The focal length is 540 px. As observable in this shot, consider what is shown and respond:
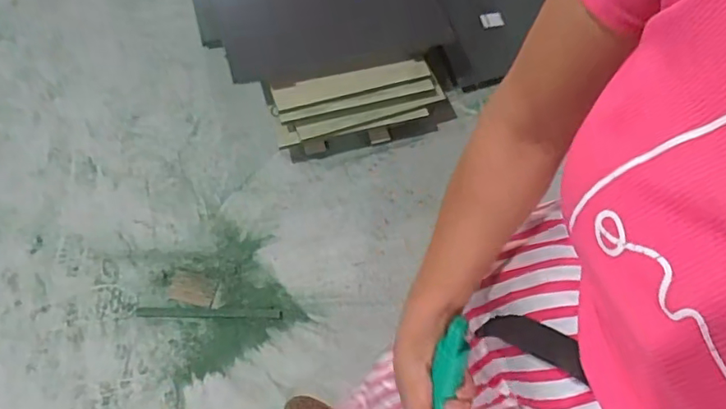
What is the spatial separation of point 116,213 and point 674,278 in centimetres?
131.1

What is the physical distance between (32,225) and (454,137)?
1.092 m

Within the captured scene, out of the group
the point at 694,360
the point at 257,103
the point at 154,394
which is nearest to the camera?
the point at 694,360

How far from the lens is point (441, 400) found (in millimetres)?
488

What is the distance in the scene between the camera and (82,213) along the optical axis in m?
1.296

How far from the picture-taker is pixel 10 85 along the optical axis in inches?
59.87

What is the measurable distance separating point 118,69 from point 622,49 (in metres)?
1.572

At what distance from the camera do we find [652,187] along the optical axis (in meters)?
0.195

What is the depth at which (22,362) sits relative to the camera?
44.94 inches

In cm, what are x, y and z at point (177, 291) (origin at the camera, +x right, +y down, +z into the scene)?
(-42.2, 19.9, 122.8)

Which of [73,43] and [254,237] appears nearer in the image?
[254,237]

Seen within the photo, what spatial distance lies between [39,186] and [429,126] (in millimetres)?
1011

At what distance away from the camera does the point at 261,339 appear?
1197mm

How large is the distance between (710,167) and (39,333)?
4.320 feet

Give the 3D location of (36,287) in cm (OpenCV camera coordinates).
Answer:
(-73.6, 18.6, 121.6)

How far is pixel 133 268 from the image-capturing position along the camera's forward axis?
1224mm

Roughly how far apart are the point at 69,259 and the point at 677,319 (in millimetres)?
1322

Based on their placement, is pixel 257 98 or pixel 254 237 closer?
pixel 254 237

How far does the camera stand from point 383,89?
1342 millimetres

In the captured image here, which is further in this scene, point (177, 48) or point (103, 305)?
point (177, 48)

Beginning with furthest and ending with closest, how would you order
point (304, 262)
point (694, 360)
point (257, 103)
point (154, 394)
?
point (257, 103) → point (304, 262) → point (154, 394) → point (694, 360)

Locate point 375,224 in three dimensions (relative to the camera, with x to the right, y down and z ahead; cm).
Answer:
(3.2, 5.0, 134.6)

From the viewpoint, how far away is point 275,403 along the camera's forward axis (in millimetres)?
1151
